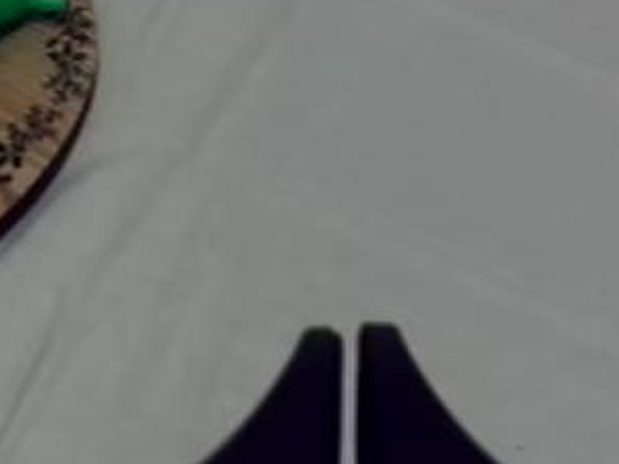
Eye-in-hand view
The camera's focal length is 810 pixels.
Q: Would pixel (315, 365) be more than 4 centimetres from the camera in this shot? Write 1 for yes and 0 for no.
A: 1
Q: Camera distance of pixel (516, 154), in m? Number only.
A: 0.396
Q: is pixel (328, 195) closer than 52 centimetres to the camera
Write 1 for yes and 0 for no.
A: 1
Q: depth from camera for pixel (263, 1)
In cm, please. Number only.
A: 44.0
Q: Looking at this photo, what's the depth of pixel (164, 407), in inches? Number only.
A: 11.1
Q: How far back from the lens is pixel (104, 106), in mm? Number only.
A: 369
